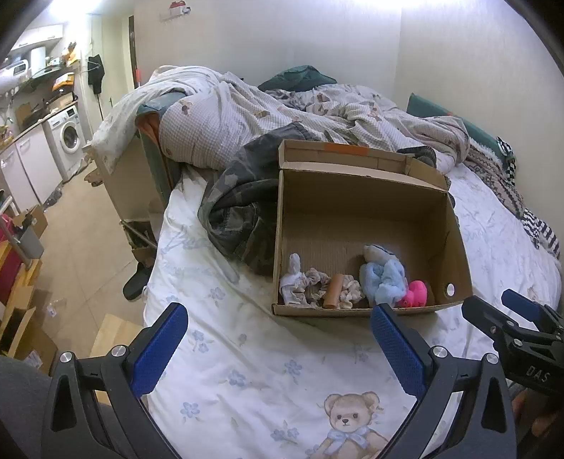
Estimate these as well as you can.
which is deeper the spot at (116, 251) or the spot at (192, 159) I think the spot at (116, 251).
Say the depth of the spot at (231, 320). 0.274 m or so.
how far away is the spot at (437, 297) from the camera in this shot I'd estimate 0.292 m.
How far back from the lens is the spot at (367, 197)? Somewhere near 0.329 m.
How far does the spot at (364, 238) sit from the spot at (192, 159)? Close to 0.428 m.
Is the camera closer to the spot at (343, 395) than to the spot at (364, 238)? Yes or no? yes
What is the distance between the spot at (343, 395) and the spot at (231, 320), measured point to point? roughly 0.179 m
